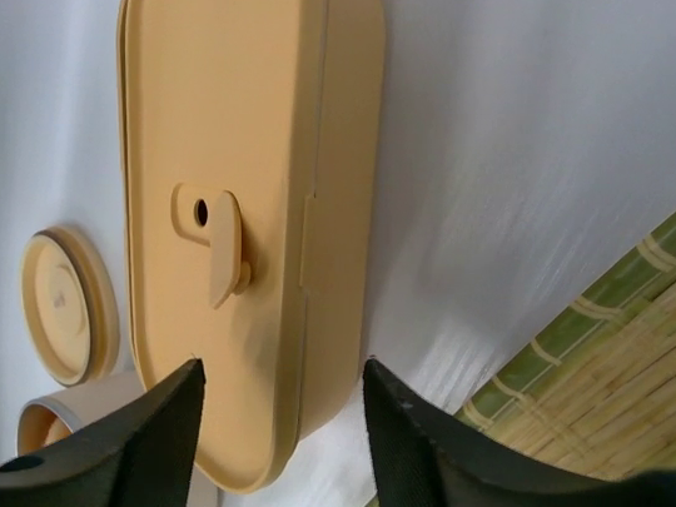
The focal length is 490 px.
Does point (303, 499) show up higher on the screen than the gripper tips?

No.

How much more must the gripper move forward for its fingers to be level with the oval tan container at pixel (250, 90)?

That'd be 5.6 centimetres.

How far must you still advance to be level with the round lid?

Around 13.3 centimetres forward.

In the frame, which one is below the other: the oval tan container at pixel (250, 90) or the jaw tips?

The jaw tips appear below the oval tan container at pixel (250, 90) in the frame.

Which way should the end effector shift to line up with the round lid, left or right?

Left for the round lid.

